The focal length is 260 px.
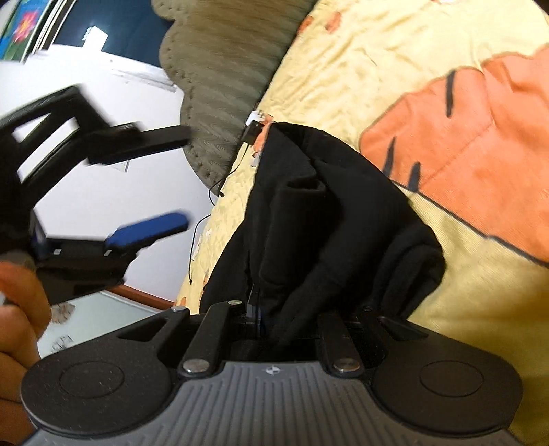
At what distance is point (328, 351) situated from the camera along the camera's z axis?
0.205ft

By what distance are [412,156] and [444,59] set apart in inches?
3.14

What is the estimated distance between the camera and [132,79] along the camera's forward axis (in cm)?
92.3

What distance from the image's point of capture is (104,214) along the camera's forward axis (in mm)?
1162

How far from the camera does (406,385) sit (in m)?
0.046

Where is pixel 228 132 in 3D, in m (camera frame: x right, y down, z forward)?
(-0.231, -0.474, 1.118)

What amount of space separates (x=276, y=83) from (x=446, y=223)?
684 mm

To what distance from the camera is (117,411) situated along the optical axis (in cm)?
3.5

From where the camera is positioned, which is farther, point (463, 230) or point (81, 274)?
point (81, 274)

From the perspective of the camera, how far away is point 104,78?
2.860 feet

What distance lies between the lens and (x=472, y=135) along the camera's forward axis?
92 mm

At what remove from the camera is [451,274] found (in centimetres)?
9.4

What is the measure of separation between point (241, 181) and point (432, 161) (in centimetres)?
55.5

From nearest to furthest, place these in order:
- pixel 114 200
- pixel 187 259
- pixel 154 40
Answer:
1. pixel 154 40
2. pixel 114 200
3. pixel 187 259

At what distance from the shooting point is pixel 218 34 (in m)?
0.874

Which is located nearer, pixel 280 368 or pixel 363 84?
pixel 280 368

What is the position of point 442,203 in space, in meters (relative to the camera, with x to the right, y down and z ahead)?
(0.081, -0.014, 0.106)

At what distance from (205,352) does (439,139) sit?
0.479ft

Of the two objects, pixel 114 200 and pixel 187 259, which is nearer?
pixel 114 200

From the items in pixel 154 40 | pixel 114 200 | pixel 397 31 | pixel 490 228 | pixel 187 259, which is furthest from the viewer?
pixel 187 259

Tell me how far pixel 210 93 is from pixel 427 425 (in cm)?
123.4

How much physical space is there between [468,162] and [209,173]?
3.961ft

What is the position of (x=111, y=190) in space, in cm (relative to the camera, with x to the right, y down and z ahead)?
(-87.9, -22.6, 112.1)
